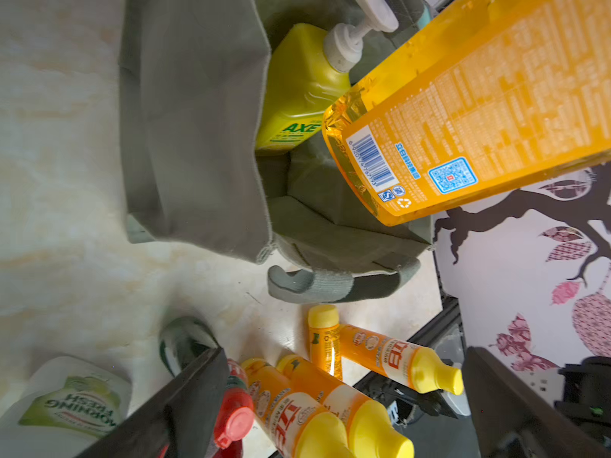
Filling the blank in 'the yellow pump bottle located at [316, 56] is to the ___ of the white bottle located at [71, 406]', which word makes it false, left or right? left
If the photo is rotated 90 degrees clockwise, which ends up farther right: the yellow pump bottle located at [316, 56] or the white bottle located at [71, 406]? the yellow pump bottle
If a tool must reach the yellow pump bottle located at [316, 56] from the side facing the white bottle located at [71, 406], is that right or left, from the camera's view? left
